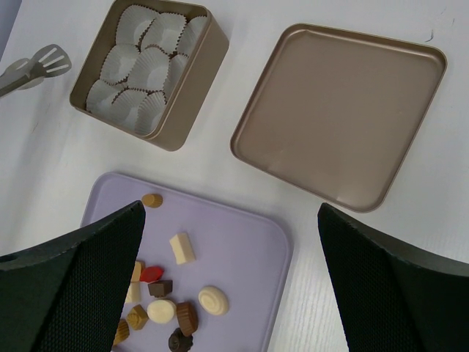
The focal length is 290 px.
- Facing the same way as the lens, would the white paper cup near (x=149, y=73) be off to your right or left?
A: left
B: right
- A: left
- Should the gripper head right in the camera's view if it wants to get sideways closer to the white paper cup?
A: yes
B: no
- B: no
